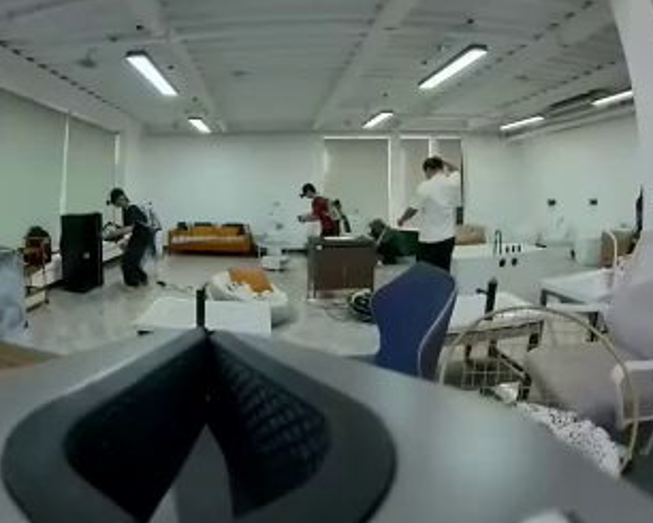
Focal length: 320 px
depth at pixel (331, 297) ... 4.31 meters
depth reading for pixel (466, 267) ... 4.07 meters
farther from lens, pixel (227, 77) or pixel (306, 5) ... pixel (227, 77)
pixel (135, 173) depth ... 4.71 meters
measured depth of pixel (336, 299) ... 4.24 meters
